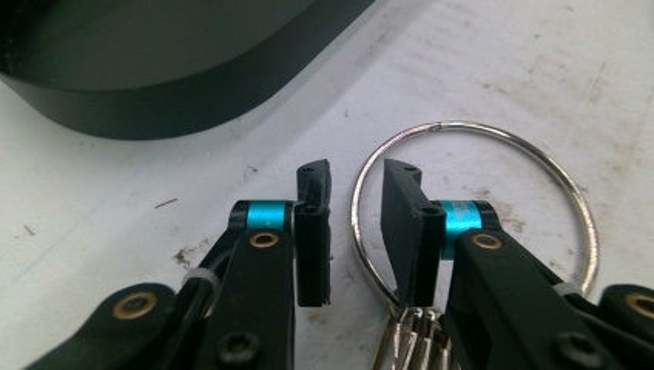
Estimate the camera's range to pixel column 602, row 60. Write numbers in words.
sixteen centimetres
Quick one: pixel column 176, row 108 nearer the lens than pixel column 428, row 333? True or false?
false
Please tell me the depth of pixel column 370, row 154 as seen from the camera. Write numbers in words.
fourteen centimetres
